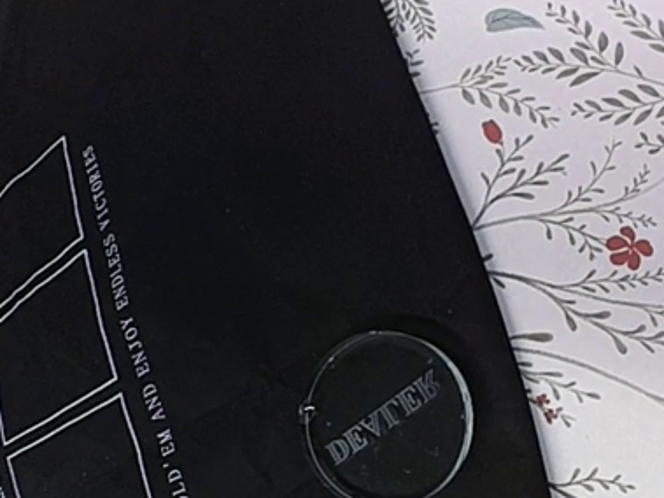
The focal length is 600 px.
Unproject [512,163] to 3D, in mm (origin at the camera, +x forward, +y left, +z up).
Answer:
(201, -63, 30)

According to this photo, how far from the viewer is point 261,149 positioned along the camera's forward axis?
0.804 feet

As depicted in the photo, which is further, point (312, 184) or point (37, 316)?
point (37, 316)

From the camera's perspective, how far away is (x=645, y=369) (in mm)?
167

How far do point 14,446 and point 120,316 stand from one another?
4.10 inches

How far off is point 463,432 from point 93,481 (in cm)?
17.2

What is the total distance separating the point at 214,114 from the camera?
0.857 feet

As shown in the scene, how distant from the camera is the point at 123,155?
0.928 feet

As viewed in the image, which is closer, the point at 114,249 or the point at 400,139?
the point at 400,139

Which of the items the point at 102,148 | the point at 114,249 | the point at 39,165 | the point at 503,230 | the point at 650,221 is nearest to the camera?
the point at 650,221

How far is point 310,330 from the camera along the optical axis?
0.216 metres

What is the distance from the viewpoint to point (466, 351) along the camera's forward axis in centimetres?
18.9

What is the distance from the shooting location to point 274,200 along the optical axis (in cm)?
23.6

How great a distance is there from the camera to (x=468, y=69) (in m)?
0.216

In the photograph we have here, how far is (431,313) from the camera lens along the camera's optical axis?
7.78 inches

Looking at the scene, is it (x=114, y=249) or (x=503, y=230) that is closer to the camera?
(x=503, y=230)

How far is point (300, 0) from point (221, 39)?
0.044 m

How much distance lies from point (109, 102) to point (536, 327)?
0.240m

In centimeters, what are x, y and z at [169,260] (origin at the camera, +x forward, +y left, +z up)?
(25.4, 7.1, -0.5)

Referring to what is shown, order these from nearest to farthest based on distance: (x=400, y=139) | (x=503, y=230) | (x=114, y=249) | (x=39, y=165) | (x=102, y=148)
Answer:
(x=503, y=230)
(x=400, y=139)
(x=114, y=249)
(x=102, y=148)
(x=39, y=165)

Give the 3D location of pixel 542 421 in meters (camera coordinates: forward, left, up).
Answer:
(0.177, -0.067, -0.054)

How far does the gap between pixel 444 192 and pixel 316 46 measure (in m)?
0.089

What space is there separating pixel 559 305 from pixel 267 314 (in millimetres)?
107
